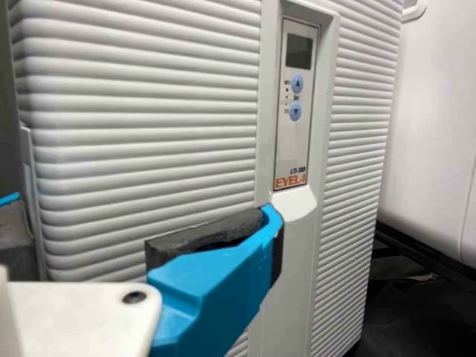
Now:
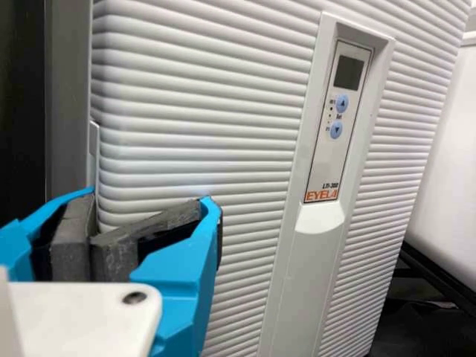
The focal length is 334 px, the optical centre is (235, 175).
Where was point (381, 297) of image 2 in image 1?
[363, 280]
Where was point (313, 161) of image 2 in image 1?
[276, 145]
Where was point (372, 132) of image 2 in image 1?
[331, 111]
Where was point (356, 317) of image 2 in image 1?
[343, 304]
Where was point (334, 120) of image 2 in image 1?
[291, 102]
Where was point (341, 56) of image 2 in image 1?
[289, 35]
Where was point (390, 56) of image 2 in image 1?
[337, 33]
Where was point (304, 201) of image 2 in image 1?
[274, 189]
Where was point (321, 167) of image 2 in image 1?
[286, 151]
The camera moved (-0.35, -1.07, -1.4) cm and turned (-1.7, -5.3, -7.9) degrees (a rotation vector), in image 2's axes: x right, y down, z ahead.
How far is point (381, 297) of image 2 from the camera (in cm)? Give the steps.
In image 1: (363, 280)
Lens distortion: small
Corrected for the turn = (363, 280) rotated by (1.7, 5.3, 7.9) degrees = (383, 292)
Parallax in y = 292 - 297 = -5 px, too small to triangulate
Estimated depth ≈ 35.6 cm
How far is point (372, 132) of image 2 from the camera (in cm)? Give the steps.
In image 1: (331, 111)
Lens distortion: small
Corrected for the turn = (331, 111) rotated by (1.7, 5.3, 7.9) degrees = (375, 115)
Parallax in y = 115 - 132 = -17 px
Pixels from centre = 115 - 175 = -60 px
Depth = (focal length * move down - pixels from centre * move ahead) / parallax = (334 * (-1.07) - (-60) * (-1.4)) / (-17) = (-357.38 - 84) / (-17) = -441.38 / (-17) = 26.0 cm
